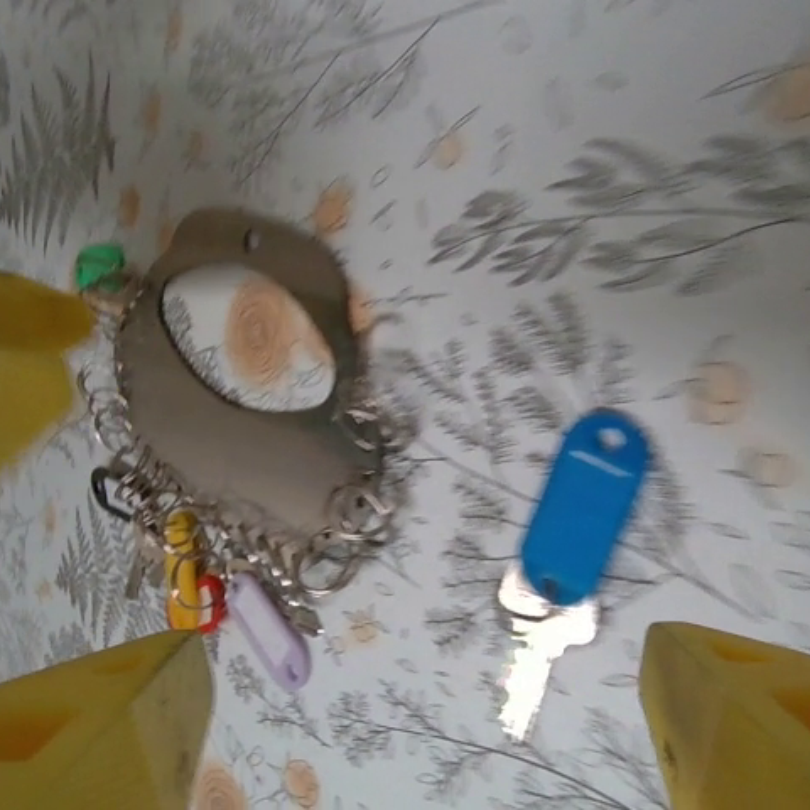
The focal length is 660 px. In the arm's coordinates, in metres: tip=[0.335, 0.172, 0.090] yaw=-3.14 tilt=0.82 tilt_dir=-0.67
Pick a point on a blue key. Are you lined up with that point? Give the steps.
Blue key: at (584, 510)
Spot straight below the gripper: (640, 563)
Gap right in the picture ≈ -0.011 m
Gap up in the picture ≈ 0.013 m
Picture right, in the arm's axes = (cos(yaw), sin(yaw)) = (cos(-3.14), sin(-3.14)) = (-1.000, -0.002)
Picture up, in the arm's axes = (-sin(yaw), cos(yaw)) = (0.002, -1.000)
Move = gap right × picture right + gap up × picture up = -0.011 × (-1.000, -0.002) + 0.013 × (0.002, -1.000) = (0.011, -0.013) m
Goal = tip + move = (0.335, 0.172) + (0.011, -0.013) = (0.346, 0.159) m
Length of the move = √(0.011² + (-0.013)²) = 0.017 m
Lined up (within 0.02 m)? 0.017 < 0.02, so yes
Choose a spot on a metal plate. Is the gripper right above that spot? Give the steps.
Metal plate: at (280, 463)
Spot straight below the gripper: (640, 563)
Gap right in the picture ≈ -0.130 m
Gap up in the picture ≈ 0.021 m
Picture right, in the arm's axes = (cos(yaw), sin(yaw)) = (cos(-3.14), sin(-3.14)) = (-1.000, -0.002)
Picture up, in the arm's axes = (-sin(yaw), cos(yaw)) = (0.002, -1.000)
Move = gap right × picture right + gap up × picture up = -0.130 × (-1.000, -0.002) + 0.021 × (0.002, -1.000) = (0.130, -0.021) m
Goal = tip + move = (0.335, 0.172) + (0.130, -0.021) = (0.465, 0.151) m
Length of the move = √(0.130² + (-0.021)²) = 0.132 m
Lined up (within 0.02 m)? 0.132 ≥ 0.02, so no
